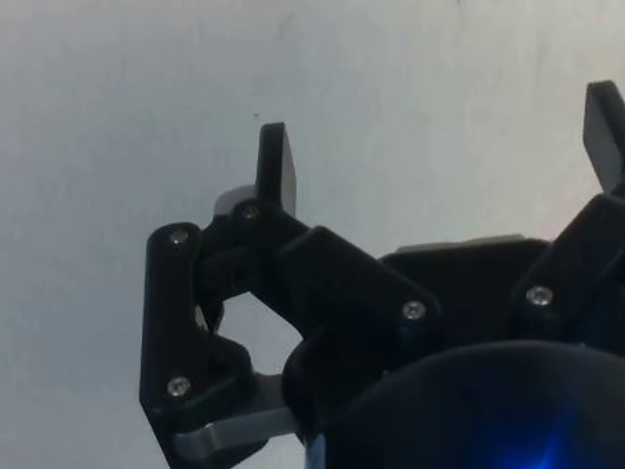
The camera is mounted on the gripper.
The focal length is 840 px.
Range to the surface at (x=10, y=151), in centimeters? 43.5 cm
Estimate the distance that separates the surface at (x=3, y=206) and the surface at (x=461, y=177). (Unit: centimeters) 24.7 cm
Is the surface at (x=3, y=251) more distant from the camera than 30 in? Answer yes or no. no
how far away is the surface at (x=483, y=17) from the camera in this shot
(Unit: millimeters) 393 mm
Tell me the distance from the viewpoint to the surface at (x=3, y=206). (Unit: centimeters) 45.7 cm
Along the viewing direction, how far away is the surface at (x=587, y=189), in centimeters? 45.3 cm
